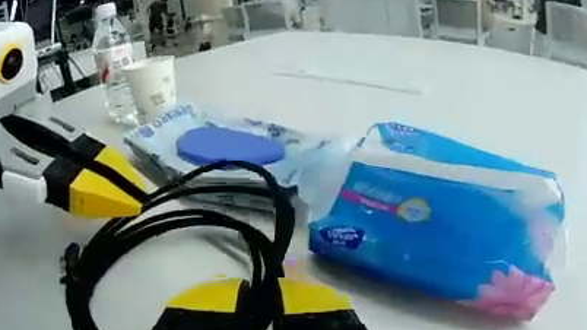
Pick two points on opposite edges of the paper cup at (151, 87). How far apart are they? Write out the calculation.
Actual size ≈ 5.6 cm
Edges: (132, 94), (174, 80)
Apparent size = √((174 − 132)² + (94 − 80)²) = 44 px
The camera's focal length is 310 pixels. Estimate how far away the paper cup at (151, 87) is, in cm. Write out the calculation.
Distance from the camera = focal length × actual size / apparent size = 310 × 5.6 / 44 = 39.5 cm
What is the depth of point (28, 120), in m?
0.185
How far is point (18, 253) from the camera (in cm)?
19.1
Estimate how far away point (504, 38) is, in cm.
189.5
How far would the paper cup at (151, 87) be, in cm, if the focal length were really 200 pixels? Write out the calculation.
Distance from the camera = focal length × actual size / apparent size = 200 × 5.6 / 44 = 25.5 cm
